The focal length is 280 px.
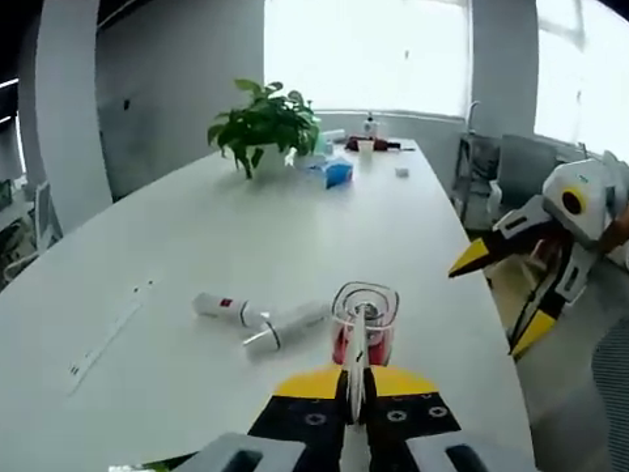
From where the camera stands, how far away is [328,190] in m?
0.826

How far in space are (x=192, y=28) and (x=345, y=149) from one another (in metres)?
2.268

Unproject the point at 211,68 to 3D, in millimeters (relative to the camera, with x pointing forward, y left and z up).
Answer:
(2176, 1028, 1598)

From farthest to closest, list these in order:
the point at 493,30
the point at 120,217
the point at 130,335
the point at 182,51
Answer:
1. the point at 182,51
2. the point at 493,30
3. the point at 120,217
4. the point at 130,335

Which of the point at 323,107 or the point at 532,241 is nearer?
the point at 532,241

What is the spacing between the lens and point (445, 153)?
207.5 centimetres

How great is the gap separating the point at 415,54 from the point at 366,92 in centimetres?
54.6

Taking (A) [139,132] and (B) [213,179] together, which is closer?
(B) [213,179]

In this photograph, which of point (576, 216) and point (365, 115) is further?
point (365, 115)

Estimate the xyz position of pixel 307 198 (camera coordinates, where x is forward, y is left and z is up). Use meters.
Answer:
(0.772, 0.019, 0.106)

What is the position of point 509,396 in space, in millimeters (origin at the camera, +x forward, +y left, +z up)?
(221, -222, -189)

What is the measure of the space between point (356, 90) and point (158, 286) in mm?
2197

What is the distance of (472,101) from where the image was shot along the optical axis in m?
1.819

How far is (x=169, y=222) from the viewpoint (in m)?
0.680

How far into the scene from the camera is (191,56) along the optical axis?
2142 mm

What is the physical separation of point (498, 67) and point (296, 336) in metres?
2.536

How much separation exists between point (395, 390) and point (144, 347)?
1.251 feet

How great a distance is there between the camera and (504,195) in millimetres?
1457

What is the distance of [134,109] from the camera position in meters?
2.486

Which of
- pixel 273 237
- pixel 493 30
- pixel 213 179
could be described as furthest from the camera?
pixel 493 30

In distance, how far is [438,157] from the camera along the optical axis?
2.105 metres

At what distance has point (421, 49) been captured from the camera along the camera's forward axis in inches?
69.88

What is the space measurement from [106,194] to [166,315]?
111.85 inches
